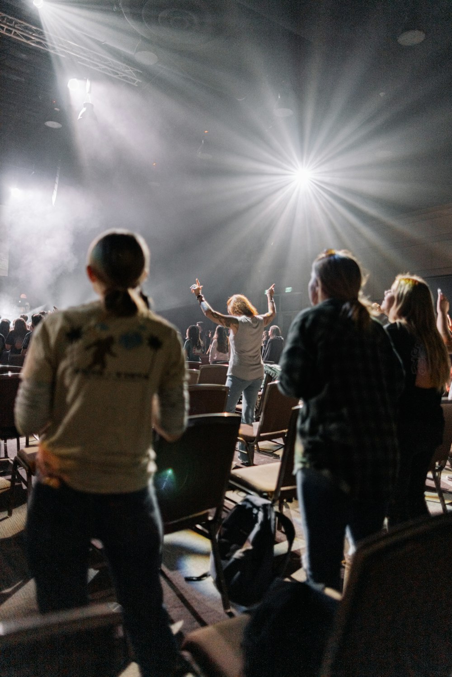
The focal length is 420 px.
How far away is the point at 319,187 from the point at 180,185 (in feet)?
12.7

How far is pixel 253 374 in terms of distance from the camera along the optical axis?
4043 millimetres

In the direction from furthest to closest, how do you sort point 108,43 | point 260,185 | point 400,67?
point 260,185 > point 108,43 > point 400,67

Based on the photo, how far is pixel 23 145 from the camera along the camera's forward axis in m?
10.8

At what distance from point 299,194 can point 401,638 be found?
1037 centimetres

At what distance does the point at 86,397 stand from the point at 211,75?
19.2 feet

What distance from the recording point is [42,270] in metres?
15.0

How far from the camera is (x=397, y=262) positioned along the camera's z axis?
9.39m

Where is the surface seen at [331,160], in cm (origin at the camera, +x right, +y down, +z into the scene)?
(190, -319, 754)

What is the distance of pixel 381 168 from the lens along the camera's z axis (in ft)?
23.7

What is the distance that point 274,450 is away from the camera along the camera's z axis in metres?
5.09

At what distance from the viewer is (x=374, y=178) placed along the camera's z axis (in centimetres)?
776

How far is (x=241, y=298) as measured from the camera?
4117mm

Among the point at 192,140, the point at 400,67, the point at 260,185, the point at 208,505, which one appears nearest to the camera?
the point at 208,505

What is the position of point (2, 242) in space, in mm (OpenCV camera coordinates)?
(-7178, -3091, 13555)

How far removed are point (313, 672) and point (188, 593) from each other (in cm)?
131

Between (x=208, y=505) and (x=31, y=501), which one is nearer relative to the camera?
(x=31, y=501)

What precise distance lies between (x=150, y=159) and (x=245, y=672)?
1046cm

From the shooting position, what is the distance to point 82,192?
1270 cm

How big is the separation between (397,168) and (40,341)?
7466mm

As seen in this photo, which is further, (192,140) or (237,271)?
(237,271)

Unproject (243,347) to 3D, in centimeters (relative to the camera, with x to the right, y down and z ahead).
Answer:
(16, 8, 397)

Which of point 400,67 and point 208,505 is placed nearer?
point 208,505
